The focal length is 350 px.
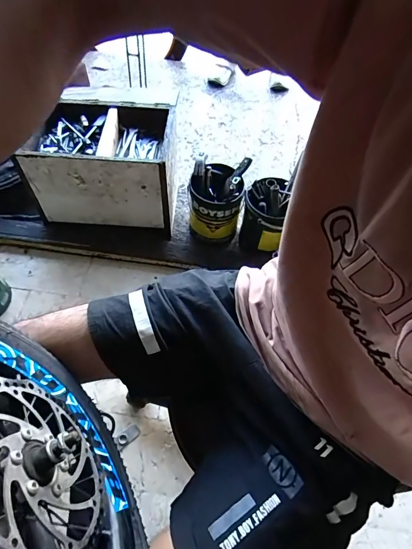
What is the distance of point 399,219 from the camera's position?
0.626 ft

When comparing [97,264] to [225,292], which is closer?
[225,292]

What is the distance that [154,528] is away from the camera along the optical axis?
74.4 centimetres

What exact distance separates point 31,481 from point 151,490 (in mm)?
627

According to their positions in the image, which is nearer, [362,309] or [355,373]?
[362,309]

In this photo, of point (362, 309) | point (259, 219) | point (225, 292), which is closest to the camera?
point (362, 309)

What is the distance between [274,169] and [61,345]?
1.346 metres

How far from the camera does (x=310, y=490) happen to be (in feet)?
1.214

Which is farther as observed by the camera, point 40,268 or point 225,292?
point 40,268

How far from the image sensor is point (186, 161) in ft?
5.016

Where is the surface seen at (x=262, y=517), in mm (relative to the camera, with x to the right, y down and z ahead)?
(58, 246, 350)

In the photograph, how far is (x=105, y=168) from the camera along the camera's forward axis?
0.931 metres

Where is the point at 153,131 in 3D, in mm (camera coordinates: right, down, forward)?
(-167, -460, 1110)

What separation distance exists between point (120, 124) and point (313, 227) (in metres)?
0.960

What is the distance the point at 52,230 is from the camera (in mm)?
1109

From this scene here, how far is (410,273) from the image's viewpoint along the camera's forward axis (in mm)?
202

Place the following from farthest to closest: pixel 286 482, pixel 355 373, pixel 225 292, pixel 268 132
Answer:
1. pixel 268 132
2. pixel 225 292
3. pixel 286 482
4. pixel 355 373

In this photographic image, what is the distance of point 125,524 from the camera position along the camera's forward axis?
362 millimetres

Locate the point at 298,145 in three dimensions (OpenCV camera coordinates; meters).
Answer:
(0.443, -0.618, 1.657)

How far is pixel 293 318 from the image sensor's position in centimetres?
32.3

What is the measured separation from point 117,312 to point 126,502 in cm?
21.8

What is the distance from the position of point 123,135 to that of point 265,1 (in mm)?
973

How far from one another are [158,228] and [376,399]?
0.928m
